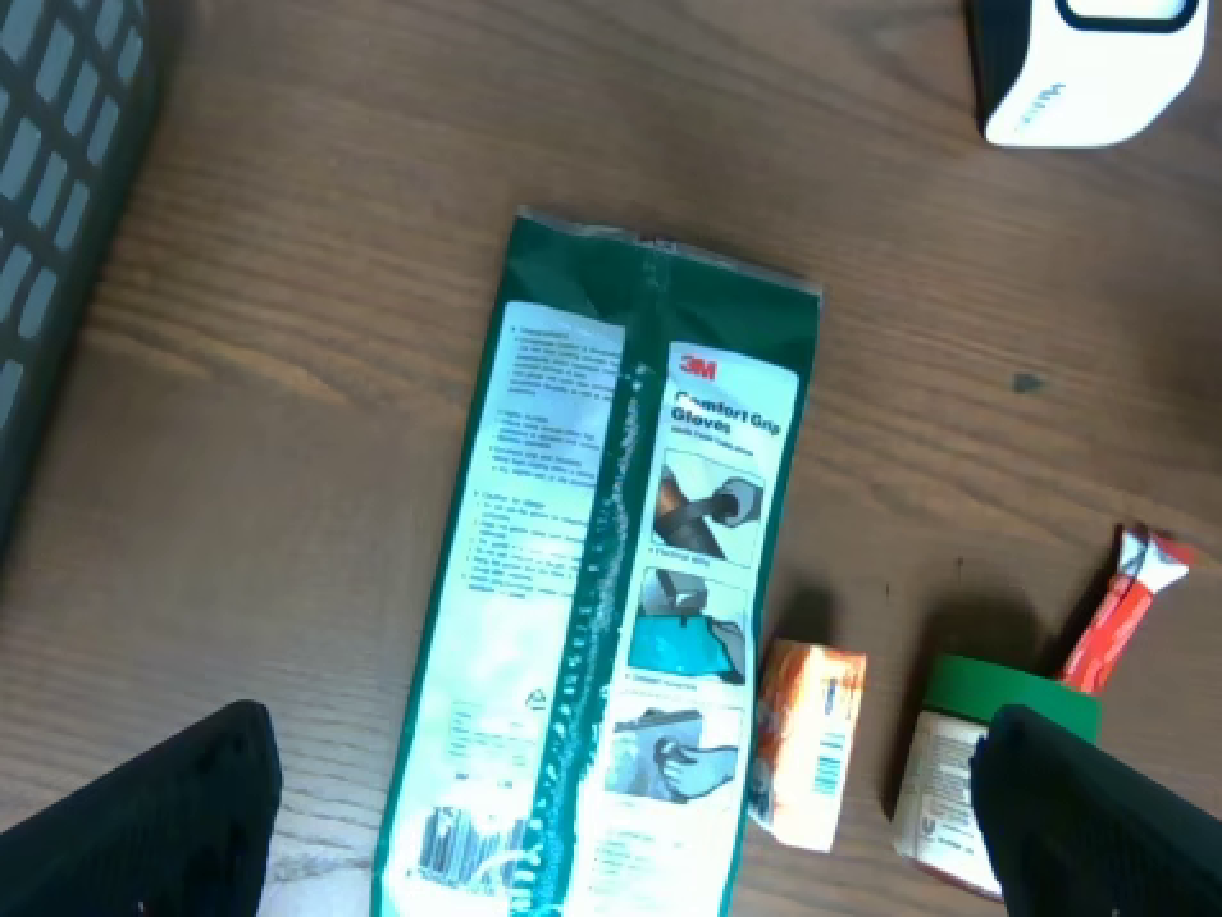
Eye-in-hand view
the green glove package camera distance = 0.321 m
width (the small orange box) = 0.035 m
nearer of the red sachet and the small orange box = the small orange box
the small orange box length = 0.076 m
Distance (the small orange box at pixel (813, 741), the red sachet at pixel (1125, 610)) = 0.174 m
